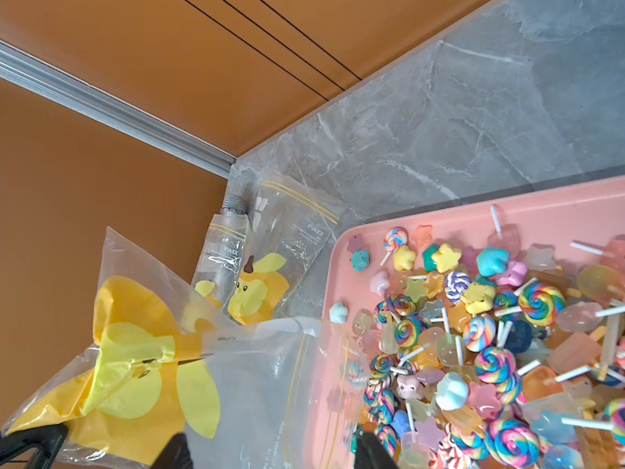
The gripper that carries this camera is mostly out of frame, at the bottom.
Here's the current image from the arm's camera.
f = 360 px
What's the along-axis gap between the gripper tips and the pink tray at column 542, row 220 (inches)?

7.5

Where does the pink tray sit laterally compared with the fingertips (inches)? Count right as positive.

+7.9

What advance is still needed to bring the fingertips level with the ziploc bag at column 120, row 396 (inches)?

3.3

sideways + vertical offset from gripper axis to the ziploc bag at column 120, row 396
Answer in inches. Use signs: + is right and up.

-3.4, -2.9

